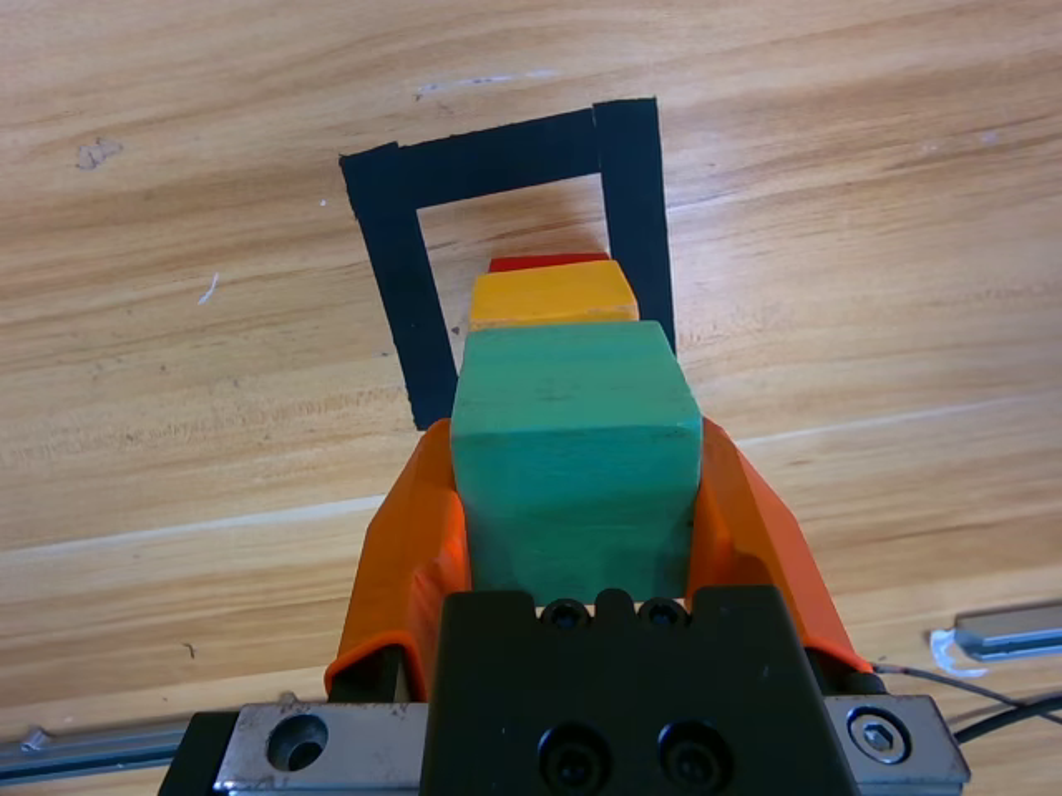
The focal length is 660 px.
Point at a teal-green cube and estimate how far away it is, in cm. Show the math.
Location: (576, 418)
Edge pixels: (454, 469), (700, 457)
Apparent span = √((700 − 454)² + (469 − 457)²) = 246 px
Physical span ≈ 4.5 cm
Distance from the camera = focal length × physical span / apparent span = 660 × 4.5 / 246 = 12.1 cm
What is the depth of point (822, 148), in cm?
20.9
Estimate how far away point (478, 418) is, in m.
0.120
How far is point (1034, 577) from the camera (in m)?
0.293
